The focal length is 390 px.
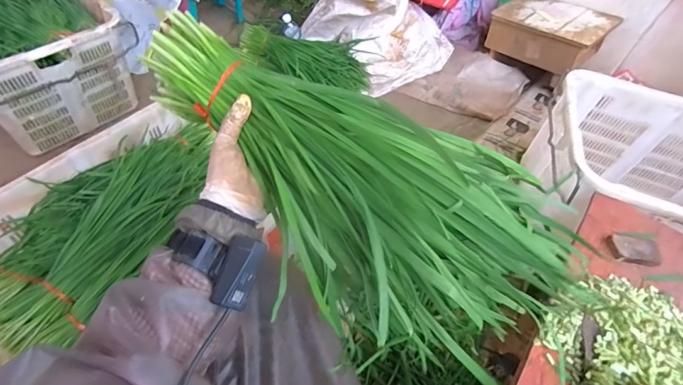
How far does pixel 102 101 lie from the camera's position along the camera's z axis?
4.118ft

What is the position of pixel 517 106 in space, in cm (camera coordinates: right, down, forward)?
(72.7, -36.0, 162.9)

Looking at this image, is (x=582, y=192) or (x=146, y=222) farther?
(x=582, y=192)

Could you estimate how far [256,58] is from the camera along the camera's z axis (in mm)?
1535

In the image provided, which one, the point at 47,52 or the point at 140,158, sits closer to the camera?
the point at 140,158

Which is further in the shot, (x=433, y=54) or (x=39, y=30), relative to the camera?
(x=433, y=54)

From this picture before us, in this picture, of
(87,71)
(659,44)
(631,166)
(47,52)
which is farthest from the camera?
(659,44)

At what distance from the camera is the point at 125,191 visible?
781 millimetres

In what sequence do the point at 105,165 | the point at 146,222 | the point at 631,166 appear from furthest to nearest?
the point at 631,166 → the point at 105,165 → the point at 146,222

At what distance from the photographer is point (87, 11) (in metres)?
1.273

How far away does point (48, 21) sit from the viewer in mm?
1166

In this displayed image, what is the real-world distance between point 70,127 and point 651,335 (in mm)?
1581

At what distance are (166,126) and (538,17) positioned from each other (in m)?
1.453

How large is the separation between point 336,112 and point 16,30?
4.301ft

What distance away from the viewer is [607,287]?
735mm

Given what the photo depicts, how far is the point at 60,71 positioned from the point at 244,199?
3.478 feet

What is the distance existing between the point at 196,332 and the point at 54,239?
598mm

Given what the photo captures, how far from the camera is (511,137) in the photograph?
1497 millimetres

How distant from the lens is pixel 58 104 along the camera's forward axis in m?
1.141

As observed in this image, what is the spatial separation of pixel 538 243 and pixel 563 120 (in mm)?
807

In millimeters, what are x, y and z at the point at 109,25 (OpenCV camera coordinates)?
(-707, -507, 1123)

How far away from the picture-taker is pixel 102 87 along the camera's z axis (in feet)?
4.011

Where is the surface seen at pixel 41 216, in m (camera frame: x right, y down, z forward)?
(-0.627, 0.050, 0.773)
